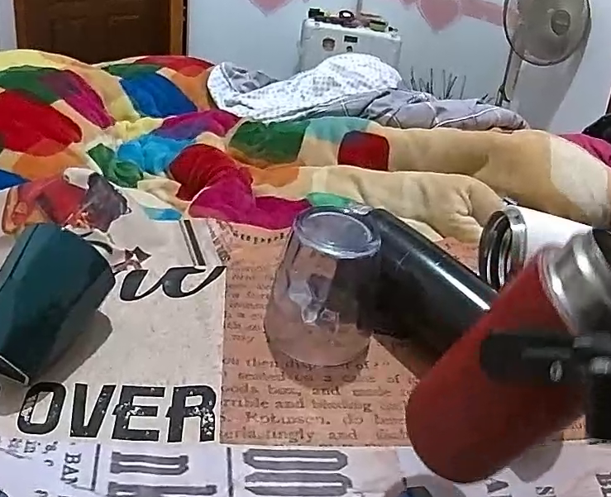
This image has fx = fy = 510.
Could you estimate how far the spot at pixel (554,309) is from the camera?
approx. 16.0 cm

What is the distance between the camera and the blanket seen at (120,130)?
approx. 85.8 cm

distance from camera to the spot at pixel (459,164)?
approx. 78.1 cm

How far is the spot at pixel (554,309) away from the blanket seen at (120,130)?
approx. 84.3 cm

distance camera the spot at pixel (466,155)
approx. 77.8 cm

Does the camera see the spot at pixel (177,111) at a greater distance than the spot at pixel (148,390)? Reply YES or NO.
YES

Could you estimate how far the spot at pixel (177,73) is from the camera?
approx. 103.1 cm

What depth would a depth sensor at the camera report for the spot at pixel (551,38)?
approx. 163.6 cm

